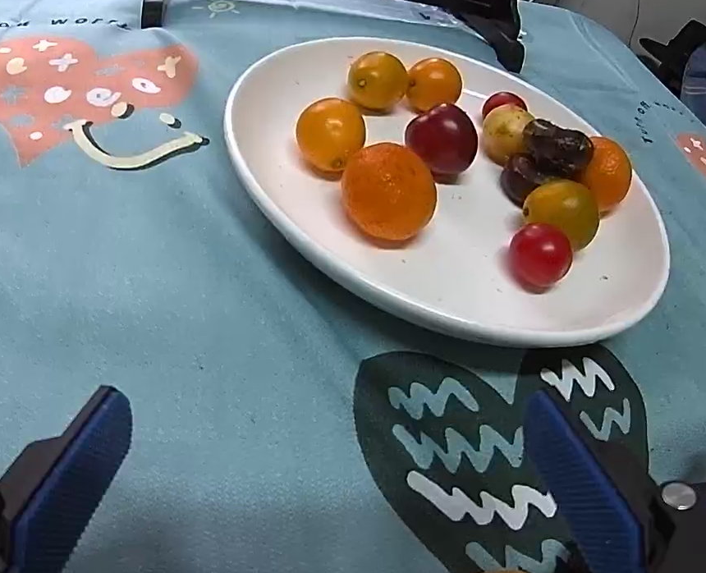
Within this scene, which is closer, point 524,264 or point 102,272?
point 102,272

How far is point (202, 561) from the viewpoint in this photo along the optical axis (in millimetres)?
134

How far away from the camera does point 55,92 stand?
0.809 ft

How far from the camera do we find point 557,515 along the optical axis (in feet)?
0.564

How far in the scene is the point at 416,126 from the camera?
25.9cm

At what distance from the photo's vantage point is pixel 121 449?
0.345ft

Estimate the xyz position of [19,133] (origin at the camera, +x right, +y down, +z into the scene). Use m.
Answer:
(-0.179, -0.080, 0.219)

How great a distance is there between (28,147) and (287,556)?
0.749ft

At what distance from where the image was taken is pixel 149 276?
0.634 ft

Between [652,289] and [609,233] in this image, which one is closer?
[652,289]

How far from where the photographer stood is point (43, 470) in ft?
0.244

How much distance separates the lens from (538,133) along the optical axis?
0.258 metres

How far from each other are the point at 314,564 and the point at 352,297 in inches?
4.31

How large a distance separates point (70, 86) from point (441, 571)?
0.314 metres

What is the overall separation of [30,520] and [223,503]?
3.56 inches

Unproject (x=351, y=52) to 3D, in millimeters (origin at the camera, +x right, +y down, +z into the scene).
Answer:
(0, -160, 321)

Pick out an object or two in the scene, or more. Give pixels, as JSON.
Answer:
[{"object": "white plate", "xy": [571, 318]}]

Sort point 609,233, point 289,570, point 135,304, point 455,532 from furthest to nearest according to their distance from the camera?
1. point 609,233
2. point 135,304
3. point 455,532
4. point 289,570
